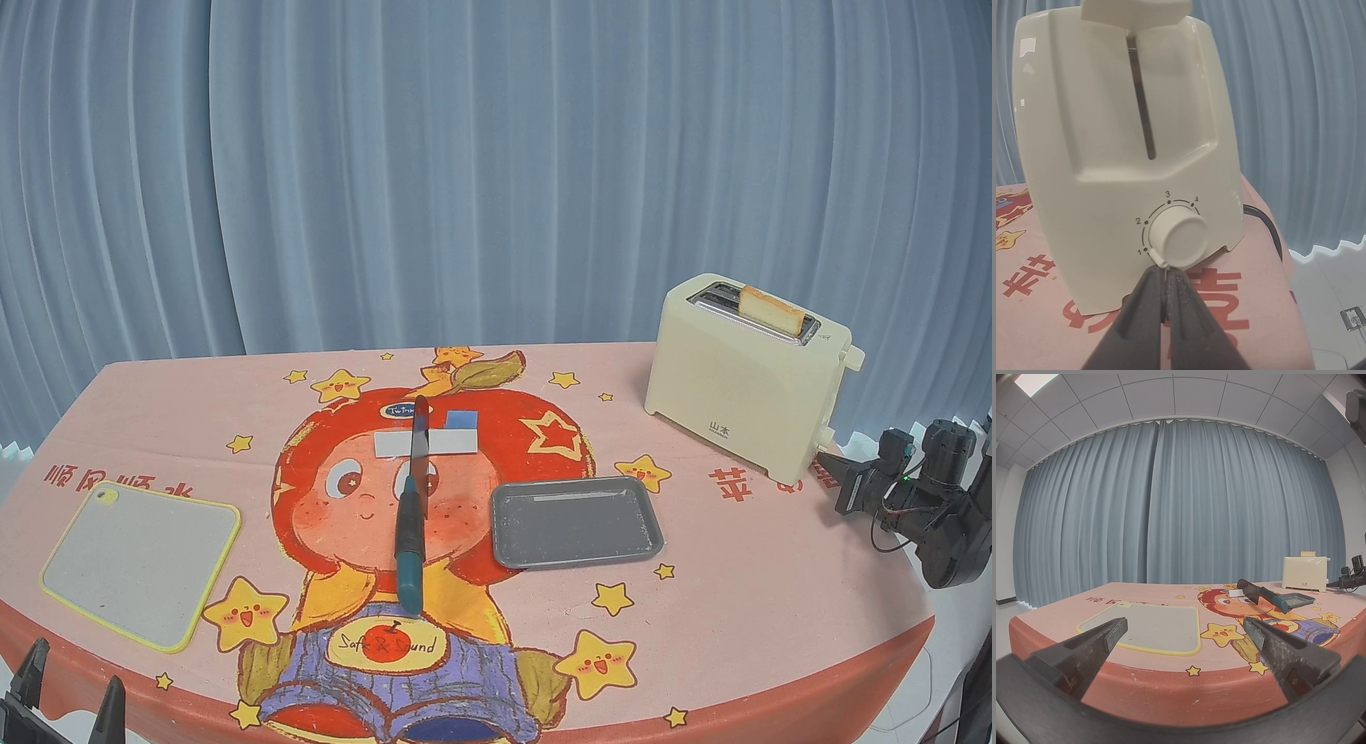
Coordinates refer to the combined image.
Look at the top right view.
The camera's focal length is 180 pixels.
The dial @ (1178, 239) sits 3.2 inches from the camera.
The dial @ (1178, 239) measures 1.2 inches across.
